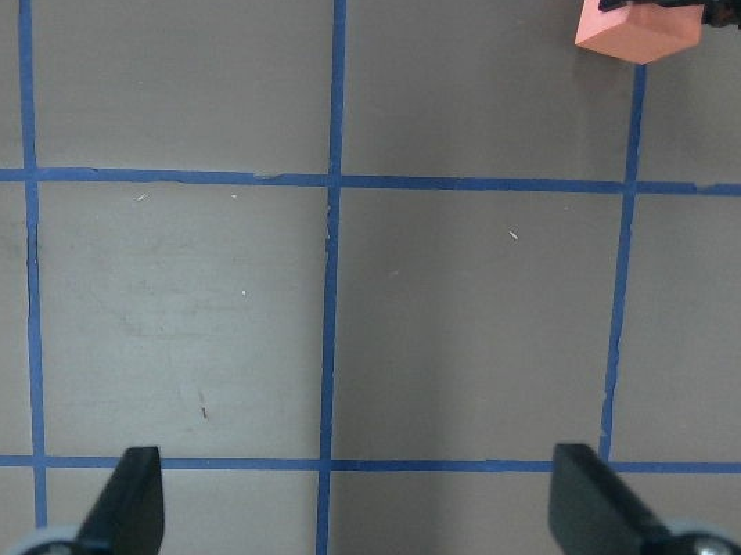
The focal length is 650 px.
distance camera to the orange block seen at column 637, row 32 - 17.4 inches
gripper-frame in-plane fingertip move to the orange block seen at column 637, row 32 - right: 8.1 inches; up: 6.3 inches
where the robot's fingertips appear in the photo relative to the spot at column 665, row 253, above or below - below
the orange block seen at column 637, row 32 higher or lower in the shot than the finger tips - higher
